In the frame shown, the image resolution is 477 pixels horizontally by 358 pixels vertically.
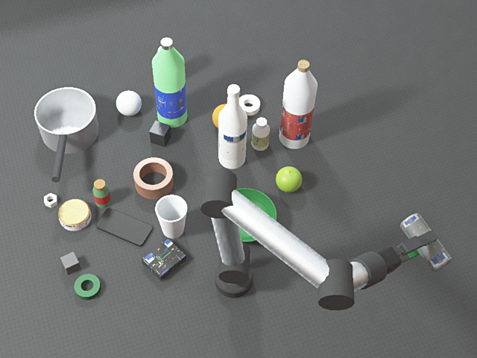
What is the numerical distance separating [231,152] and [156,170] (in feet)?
0.732

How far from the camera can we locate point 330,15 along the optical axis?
8.336 ft

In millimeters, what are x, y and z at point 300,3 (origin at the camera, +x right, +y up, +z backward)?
(208, 587, -2570)

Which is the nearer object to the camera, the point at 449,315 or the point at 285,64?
the point at 449,315

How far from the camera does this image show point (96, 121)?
2.205 metres

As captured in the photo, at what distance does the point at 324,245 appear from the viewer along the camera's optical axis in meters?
2.050

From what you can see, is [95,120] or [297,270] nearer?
[297,270]

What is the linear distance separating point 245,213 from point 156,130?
670 mm

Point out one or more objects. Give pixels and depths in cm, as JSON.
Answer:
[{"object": "cup", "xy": [171, 212], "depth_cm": 205.5}, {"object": "phone", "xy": [124, 227], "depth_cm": 206.0}]

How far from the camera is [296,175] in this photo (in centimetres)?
210.0

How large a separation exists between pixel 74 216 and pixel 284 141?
0.632 meters

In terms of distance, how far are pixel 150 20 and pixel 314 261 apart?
1.245m

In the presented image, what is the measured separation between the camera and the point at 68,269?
6.453 feet

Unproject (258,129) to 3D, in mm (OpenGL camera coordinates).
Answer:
(58, 139, -2156)

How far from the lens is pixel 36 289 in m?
1.960

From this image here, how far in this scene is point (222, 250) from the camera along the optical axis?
1.806 meters

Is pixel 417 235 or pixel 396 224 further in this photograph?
pixel 396 224

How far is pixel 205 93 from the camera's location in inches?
92.10
